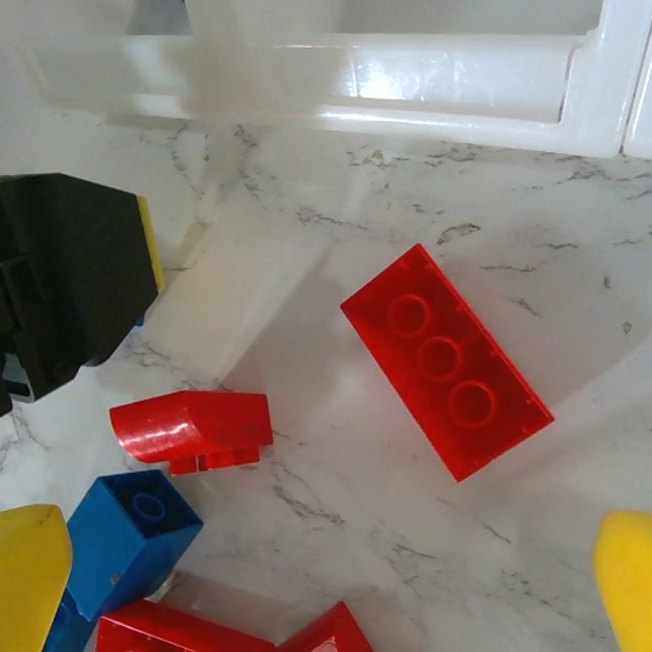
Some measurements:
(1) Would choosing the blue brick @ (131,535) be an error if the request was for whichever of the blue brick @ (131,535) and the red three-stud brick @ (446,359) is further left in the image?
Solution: no
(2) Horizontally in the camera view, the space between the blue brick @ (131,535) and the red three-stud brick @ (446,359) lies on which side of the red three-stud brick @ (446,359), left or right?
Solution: left
